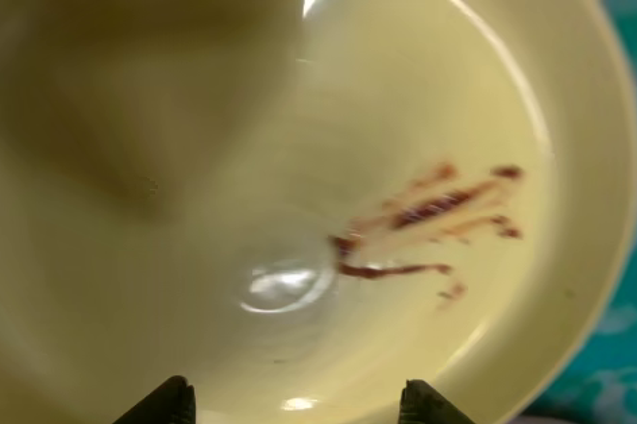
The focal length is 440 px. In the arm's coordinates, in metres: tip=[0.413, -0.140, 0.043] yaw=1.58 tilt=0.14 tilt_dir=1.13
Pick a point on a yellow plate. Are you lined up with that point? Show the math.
Yellow plate: pixel (131, 150)
Where the gripper would land: (276, 280)
Error right in the image ~ -0.036 m
Error up in the image ~ 0.042 m
Image right, in the arm's axes = (cos(yaw), sin(yaw)) = (cos(1.58), sin(1.58)) = (-0.009, 1.000)
Image up, in the arm's axes = (-sin(yaw), cos(yaw)) = (-1.000, -0.009)
Move = error right * image right + error up * image up = -0.036 * (-0.009, 1.000) + 0.042 * (-1.000, -0.009) = (-0.042, -0.036) m
Target = tip + move = (0.413, -0.140) + (-0.042, -0.036) = (0.371, -0.176) m
Length of the move = sqrt((-0.042)**2 + (-0.036)**2) = 0.055 m
Lined up (within 0.02 m)? 0.055 >= 0.02, so no
